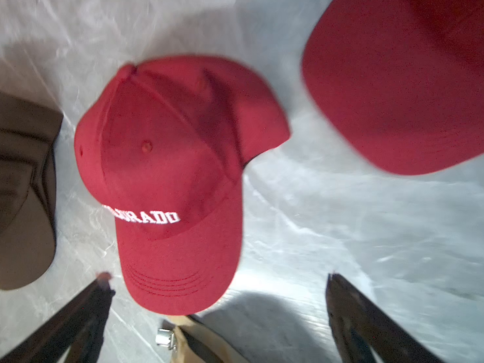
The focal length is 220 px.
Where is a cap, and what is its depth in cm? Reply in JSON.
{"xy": [183, 117], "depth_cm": 15.5}
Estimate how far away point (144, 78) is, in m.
0.164
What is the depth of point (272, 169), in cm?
21.5
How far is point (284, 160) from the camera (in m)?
0.211
